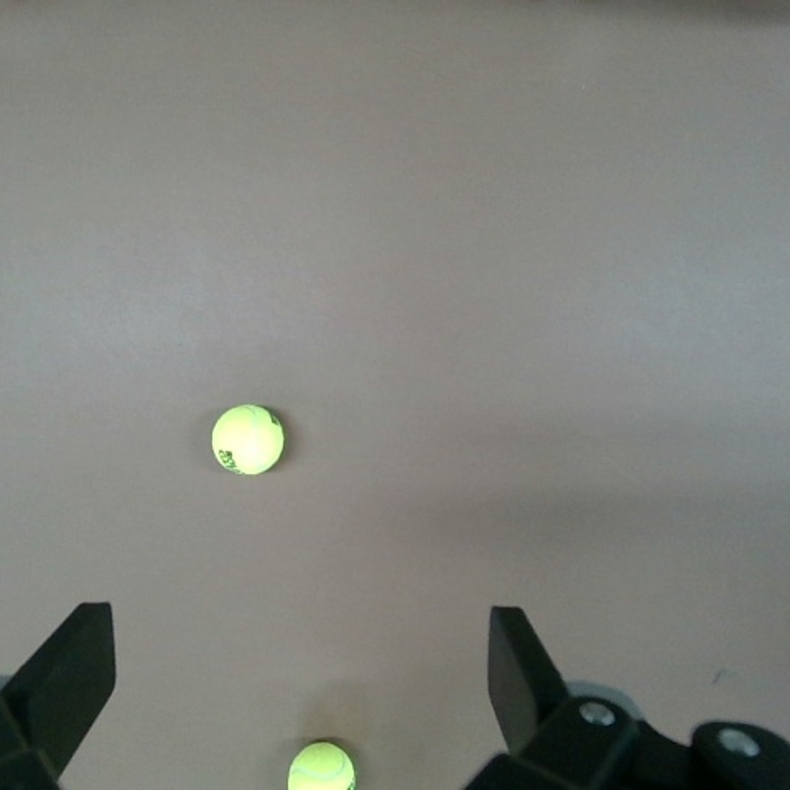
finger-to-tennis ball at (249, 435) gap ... 0.436 m
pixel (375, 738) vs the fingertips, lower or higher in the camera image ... lower
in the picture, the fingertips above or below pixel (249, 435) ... below
